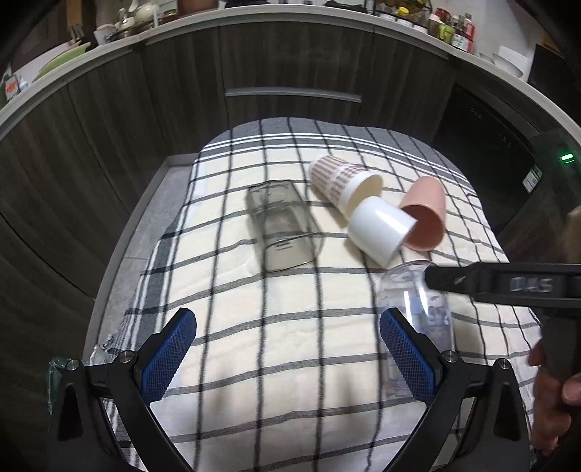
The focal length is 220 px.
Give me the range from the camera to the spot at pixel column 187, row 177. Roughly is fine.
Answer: 1.07 metres
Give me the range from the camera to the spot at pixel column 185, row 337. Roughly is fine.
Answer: 0.09 metres
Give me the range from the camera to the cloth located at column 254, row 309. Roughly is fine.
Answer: 0.22 metres
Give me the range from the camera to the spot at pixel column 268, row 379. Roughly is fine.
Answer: 0.18 metres
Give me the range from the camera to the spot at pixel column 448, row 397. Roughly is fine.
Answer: 0.04 metres
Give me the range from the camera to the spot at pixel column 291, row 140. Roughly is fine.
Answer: 0.41 metres
